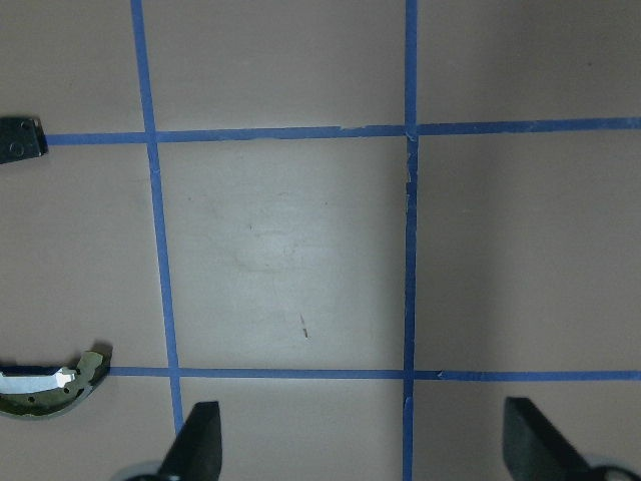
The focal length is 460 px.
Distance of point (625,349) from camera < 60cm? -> Yes.
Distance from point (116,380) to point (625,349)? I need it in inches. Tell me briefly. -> Straight-line distance, point (625,349) to point (116,380): 20.1in.
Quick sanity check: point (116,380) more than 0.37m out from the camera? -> Yes.
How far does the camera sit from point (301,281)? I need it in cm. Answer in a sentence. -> Point (301,281) lies at roughly 45.2cm from the camera.
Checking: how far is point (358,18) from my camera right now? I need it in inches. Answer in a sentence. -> The range from the camera to point (358,18) is 15.6in.
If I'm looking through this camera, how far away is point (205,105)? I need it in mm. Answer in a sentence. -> Seen from the camera, point (205,105) lies at a depth of 422mm.
